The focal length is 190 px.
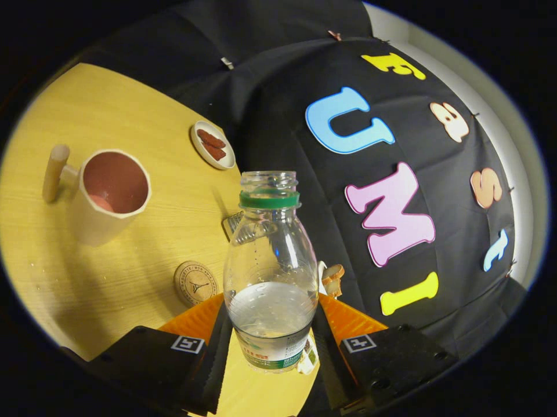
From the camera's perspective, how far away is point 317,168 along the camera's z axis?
66.8 centimetres

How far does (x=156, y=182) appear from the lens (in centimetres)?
31.6

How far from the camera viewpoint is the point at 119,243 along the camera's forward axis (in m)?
0.177

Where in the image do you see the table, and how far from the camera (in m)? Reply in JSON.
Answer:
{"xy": [129, 116], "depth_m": 0.304}

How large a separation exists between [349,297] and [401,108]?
94.1 cm

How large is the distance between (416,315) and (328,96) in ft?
3.898

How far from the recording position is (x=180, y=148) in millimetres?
466

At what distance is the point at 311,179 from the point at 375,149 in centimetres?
28.4

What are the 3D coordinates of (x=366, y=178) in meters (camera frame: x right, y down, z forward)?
(0.314, -0.125, 0.623)

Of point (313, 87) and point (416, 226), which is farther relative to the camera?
point (313, 87)

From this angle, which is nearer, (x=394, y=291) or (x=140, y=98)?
(x=140, y=98)

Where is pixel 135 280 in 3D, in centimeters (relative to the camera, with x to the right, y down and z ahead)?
(-17.7, 10.0, 16.9)

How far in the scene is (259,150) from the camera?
2.398 ft

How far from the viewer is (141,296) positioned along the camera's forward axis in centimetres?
16.2

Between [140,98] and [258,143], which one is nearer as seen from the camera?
[140,98]

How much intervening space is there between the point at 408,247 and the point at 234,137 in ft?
2.909

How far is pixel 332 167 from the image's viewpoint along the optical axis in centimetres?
65.4

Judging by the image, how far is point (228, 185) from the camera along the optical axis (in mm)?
621
